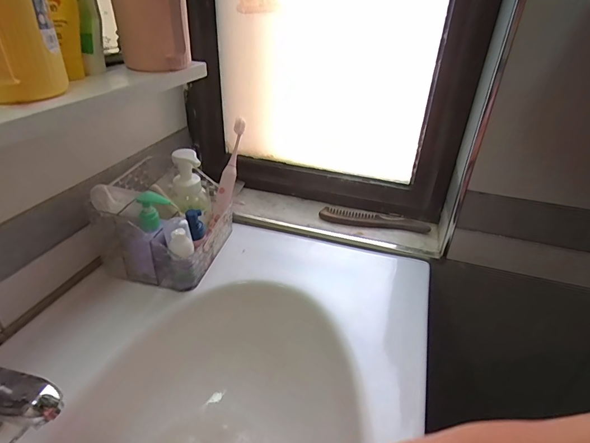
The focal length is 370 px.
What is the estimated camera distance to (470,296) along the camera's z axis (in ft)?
1.984

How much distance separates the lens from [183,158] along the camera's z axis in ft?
1.794

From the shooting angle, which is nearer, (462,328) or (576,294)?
(576,294)

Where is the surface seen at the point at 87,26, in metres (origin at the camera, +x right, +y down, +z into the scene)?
(-0.223, -0.208, 0.392)

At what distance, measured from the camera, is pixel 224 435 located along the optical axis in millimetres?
480

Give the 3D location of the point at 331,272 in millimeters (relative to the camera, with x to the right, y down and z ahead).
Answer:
(58, 80, 577)

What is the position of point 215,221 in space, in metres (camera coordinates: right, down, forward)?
(-0.131, 0.000, 0.603)

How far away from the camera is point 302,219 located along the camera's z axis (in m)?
0.673

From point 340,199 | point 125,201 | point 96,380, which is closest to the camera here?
point 96,380

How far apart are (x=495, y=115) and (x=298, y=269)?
0.347 metres

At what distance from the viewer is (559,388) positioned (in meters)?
0.595

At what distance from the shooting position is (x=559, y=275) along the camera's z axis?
21.47 inches

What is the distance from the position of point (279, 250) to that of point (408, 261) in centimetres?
21.4

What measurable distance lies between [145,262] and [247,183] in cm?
30.6

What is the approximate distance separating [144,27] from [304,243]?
39.0 cm

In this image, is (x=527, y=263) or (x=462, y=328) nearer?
(x=527, y=263)

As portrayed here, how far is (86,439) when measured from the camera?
0.431m

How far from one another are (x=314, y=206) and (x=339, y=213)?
54 mm

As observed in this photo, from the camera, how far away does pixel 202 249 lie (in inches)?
21.29

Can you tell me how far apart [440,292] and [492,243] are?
12.0 cm

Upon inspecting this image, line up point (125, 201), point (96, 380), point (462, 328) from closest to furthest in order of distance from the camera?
point (96, 380) < point (125, 201) < point (462, 328)

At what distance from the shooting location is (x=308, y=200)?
2.414 ft
